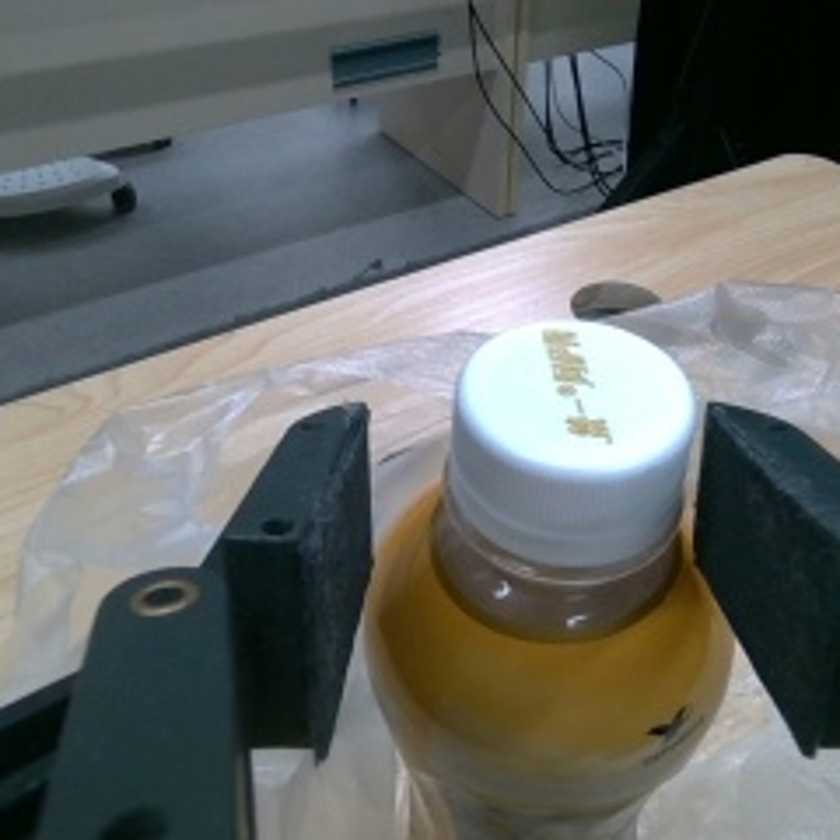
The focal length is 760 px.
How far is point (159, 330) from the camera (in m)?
1.371
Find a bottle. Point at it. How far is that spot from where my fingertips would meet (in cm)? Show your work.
Where the fingertips would meet: at (525, 463), depth ≈ 11.2 cm
Bottle: at (551, 638), depth ≈ 8.4 cm
Forward = object depth − fingertip depth = 8.4 − 11.2 = -2.8 cm
Right of the fingertips ≈ 0.0 cm
Down from the fingertips ≈ 1.8 cm
Distance = √(forward² + right² + down²) = √((-2.8)² + 0.0² + 1.8²) = 3.3 cm
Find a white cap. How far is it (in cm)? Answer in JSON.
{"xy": [575, 407], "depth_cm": 7.7}
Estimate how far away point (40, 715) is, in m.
0.064
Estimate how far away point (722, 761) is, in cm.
21.1
